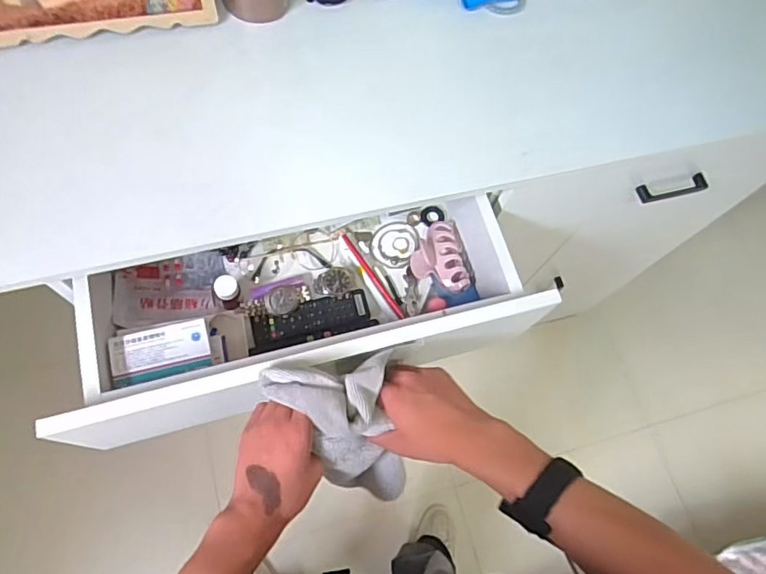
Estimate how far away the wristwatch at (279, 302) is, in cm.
70.3
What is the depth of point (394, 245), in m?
0.762
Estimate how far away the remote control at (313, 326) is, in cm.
70.4
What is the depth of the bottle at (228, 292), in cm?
68.8
